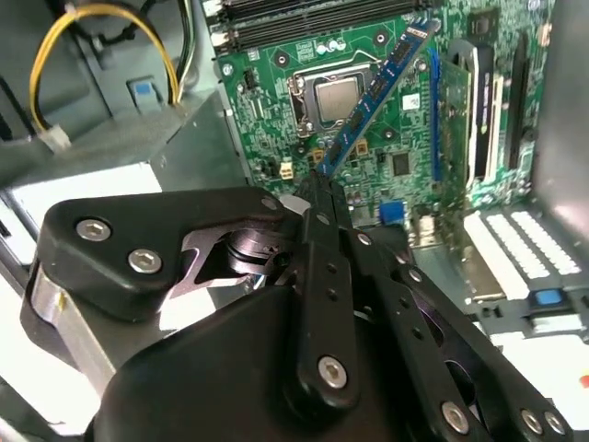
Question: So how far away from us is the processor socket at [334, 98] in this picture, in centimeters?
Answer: 28.6 cm

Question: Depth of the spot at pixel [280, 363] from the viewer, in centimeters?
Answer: 7.1 cm

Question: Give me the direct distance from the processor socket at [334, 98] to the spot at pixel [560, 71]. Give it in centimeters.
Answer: 16.2 cm

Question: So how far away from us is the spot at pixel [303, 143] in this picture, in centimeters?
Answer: 31.4 cm

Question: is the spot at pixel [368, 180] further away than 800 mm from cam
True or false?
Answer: false

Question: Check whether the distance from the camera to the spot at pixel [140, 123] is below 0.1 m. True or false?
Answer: false

